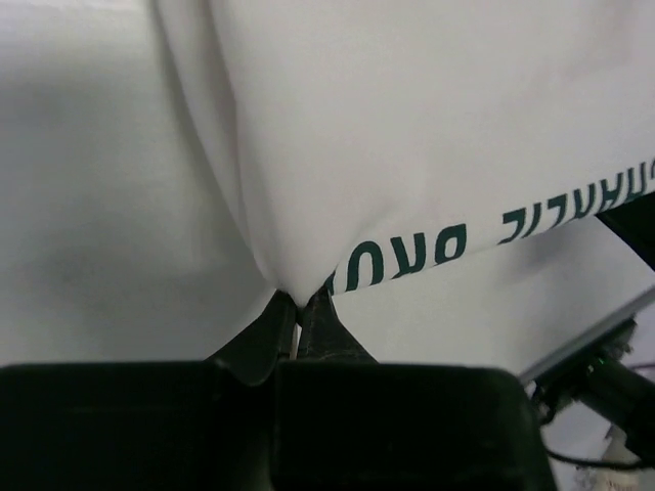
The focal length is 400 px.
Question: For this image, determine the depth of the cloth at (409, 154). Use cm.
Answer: 15.0 cm

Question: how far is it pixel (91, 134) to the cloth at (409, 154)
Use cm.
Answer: 10.6 cm

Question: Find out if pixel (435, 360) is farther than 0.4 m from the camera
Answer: No

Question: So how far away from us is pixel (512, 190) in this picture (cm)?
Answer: 16.6 cm

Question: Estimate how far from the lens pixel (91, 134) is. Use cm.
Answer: 11.5 cm

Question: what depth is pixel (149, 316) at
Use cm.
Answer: 14.9 cm

